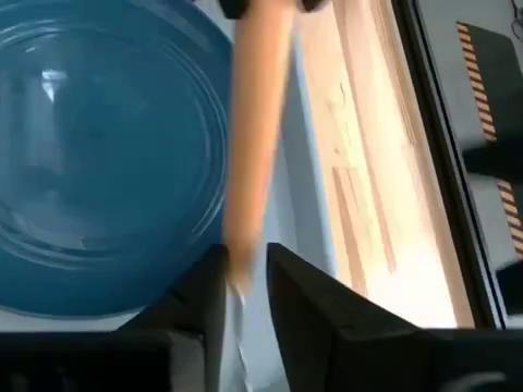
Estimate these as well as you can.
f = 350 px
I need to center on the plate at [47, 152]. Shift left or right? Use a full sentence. Relative to the end effector, the plate at [47, 152] falls on the left.
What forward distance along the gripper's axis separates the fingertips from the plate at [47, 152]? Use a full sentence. Along where the gripper points, the separation between its tips and the plate at [47, 152] is 12.7 cm.
